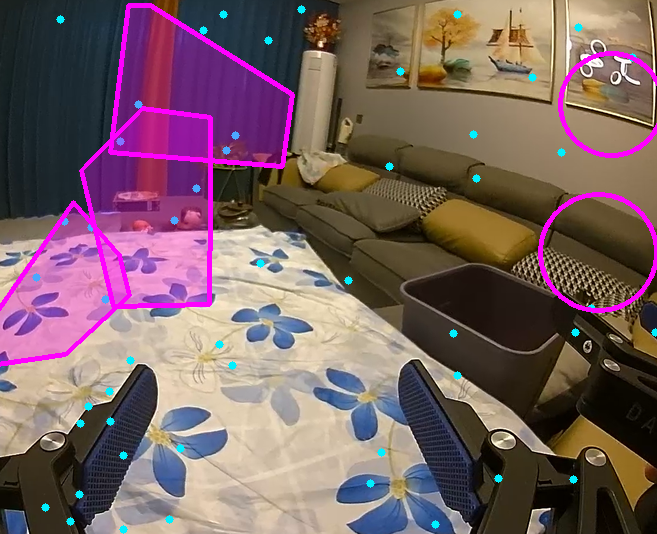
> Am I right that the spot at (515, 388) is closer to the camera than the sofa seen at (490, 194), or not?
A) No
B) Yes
B
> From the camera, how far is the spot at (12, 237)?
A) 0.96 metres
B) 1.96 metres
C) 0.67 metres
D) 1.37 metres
B
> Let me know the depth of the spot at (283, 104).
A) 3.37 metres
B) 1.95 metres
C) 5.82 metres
A
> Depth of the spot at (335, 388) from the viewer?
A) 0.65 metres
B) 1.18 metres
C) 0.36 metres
C
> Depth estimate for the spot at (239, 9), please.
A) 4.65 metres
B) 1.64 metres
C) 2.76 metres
C
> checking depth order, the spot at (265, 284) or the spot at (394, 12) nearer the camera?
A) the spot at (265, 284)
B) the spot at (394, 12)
A
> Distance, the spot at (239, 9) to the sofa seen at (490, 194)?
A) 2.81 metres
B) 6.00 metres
A
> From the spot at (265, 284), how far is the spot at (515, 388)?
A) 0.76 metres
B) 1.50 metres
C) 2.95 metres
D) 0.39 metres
D
